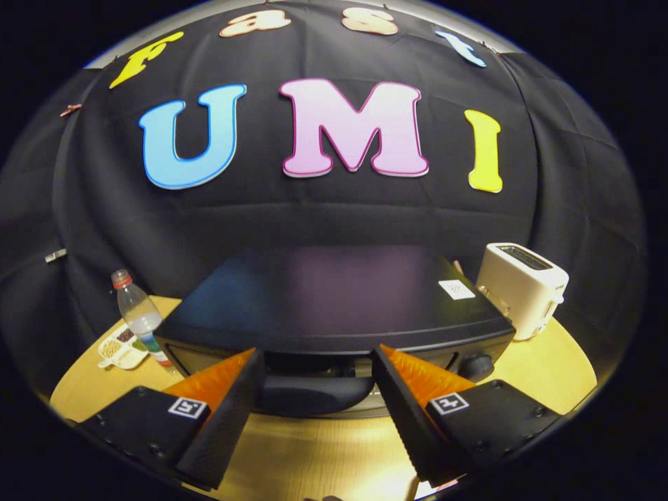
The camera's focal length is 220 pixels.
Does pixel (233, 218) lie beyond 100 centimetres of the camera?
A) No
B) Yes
A) No
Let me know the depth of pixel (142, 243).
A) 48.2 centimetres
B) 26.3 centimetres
A) 48.2 centimetres
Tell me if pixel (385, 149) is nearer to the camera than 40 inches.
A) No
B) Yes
B) Yes
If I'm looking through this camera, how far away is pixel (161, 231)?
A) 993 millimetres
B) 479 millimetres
B) 479 millimetres
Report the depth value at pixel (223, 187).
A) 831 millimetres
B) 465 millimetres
B) 465 millimetres
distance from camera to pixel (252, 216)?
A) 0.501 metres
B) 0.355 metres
A) 0.501 metres
